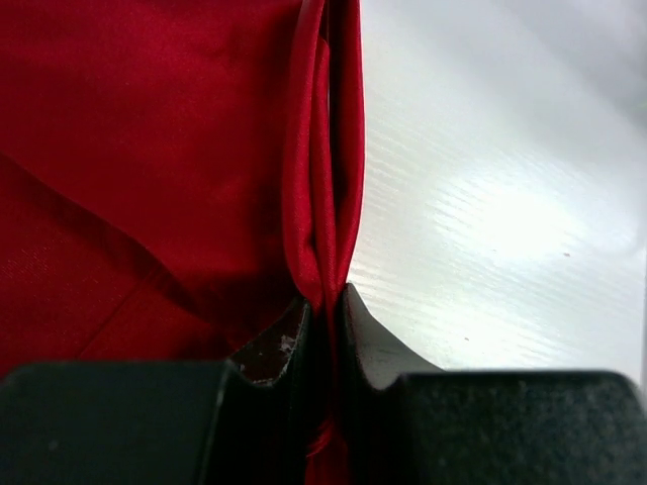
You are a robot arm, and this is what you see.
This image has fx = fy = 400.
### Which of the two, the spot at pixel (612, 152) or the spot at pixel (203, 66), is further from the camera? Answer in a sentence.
Ranking the spot at pixel (612, 152) and the spot at pixel (203, 66) by depth, the farther comes out as the spot at pixel (612, 152).

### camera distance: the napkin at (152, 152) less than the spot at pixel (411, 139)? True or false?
true

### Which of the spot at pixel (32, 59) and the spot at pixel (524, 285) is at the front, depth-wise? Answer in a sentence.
Of the spot at pixel (32, 59) and the spot at pixel (524, 285), nearest the camera position is the spot at pixel (32, 59).

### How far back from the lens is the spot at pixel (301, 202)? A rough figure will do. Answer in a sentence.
In camera coordinates, the spot at pixel (301, 202) has a depth of 13 centimetres.

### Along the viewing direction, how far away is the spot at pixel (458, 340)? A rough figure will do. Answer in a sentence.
Seen from the camera, the spot at pixel (458, 340) lies at a depth of 19 centimetres.

